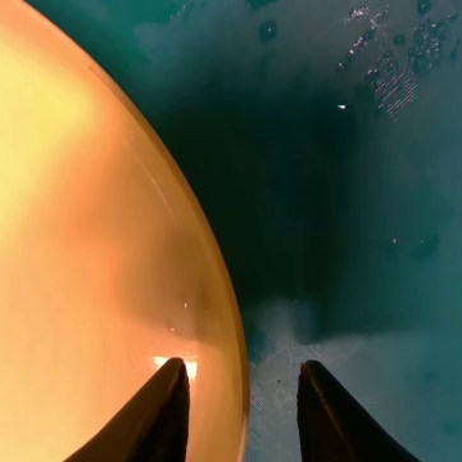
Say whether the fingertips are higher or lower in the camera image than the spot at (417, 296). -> Lower.
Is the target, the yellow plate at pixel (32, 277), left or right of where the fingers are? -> Left.
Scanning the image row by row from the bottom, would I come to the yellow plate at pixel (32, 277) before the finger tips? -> No.
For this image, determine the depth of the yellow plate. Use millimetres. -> Approximately 108 mm.
